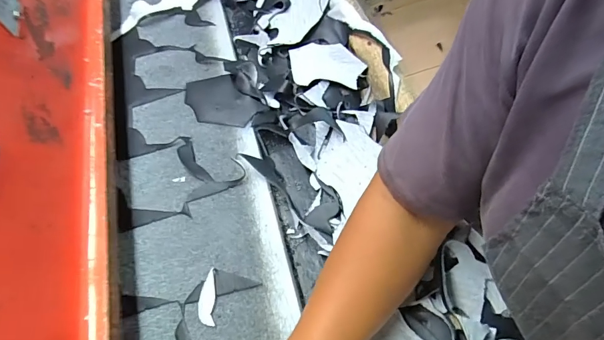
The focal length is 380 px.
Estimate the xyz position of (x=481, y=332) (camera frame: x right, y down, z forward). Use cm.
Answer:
(16.6, 15.1, 35.4)

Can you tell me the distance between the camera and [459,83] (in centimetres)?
26.9

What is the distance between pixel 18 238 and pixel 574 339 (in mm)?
426

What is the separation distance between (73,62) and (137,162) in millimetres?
161

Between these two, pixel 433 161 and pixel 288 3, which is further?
pixel 288 3

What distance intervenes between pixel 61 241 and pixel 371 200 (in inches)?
12.38

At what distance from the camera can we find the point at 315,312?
352mm

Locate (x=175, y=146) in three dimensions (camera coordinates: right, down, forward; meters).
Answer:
(-0.185, -0.035, 0.559)

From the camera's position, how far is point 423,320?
407 millimetres

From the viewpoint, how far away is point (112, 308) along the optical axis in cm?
39.3

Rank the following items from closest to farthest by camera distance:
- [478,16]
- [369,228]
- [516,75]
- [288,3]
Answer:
[516,75] → [478,16] → [369,228] → [288,3]

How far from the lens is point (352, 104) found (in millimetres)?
570

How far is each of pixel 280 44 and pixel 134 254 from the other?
40.1 centimetres

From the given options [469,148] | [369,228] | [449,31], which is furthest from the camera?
[449,31]

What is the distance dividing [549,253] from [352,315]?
0.174 m

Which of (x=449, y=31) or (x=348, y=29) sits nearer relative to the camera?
(x=348, y=29)

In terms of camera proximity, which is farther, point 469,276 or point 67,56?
point 67,56

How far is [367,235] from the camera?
35.7 centimetres

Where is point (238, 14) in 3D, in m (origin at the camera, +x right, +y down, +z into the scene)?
(-0.122, -0.300, 0.736)

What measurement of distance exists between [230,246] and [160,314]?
10.9cm

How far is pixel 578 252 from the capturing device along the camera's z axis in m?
0.210

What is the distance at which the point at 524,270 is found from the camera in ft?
0.803

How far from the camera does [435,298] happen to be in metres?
0.406
